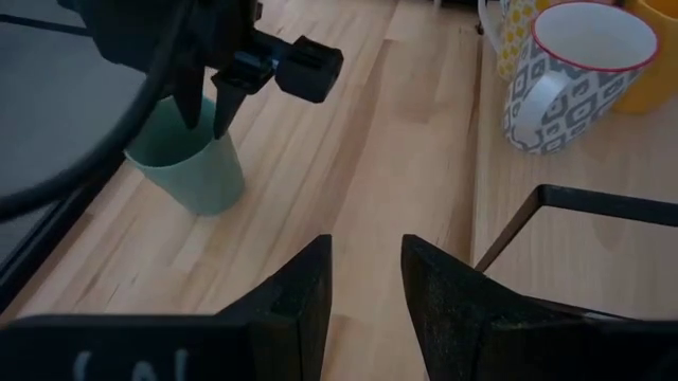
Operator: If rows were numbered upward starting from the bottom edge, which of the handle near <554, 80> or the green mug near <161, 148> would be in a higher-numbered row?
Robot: the handle
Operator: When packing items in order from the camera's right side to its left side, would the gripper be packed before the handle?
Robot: no
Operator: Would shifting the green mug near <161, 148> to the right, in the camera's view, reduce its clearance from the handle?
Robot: yes
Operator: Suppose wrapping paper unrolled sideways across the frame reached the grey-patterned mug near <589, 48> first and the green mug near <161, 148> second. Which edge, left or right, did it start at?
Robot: right
